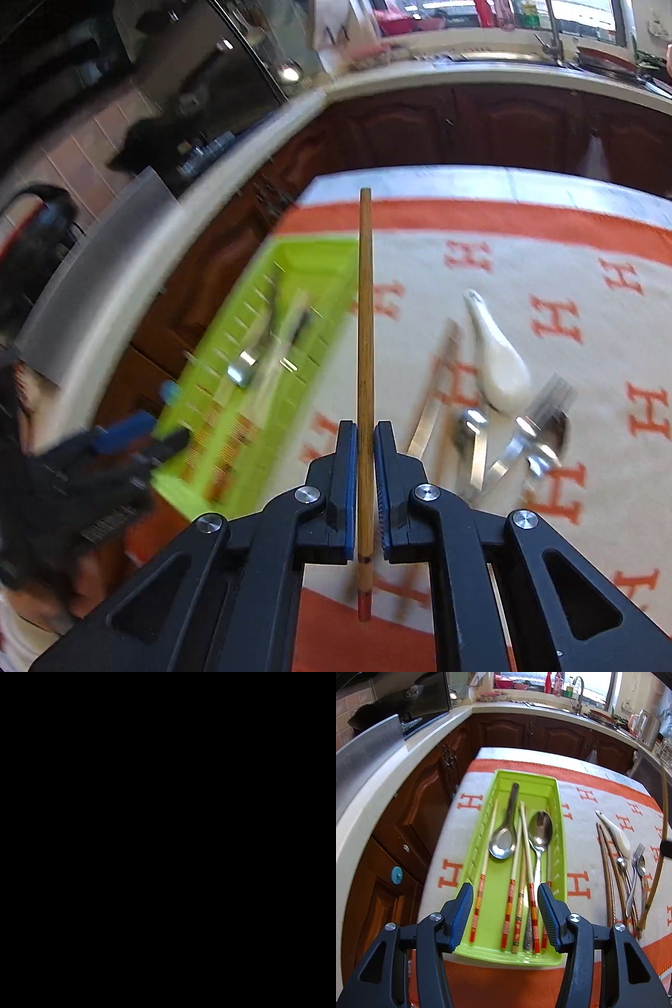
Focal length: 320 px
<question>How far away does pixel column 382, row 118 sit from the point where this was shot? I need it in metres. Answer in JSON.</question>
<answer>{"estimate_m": 0.75}</answer>
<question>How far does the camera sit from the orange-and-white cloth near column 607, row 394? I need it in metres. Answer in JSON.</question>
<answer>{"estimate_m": 0.18}</answer>
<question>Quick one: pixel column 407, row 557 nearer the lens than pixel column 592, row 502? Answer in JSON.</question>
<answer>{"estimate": true}</answer>
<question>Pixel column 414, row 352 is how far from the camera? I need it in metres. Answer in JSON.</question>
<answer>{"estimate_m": 0.27}</answer>
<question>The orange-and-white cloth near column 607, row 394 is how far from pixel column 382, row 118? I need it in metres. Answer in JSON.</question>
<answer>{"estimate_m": 0.89}</answer>
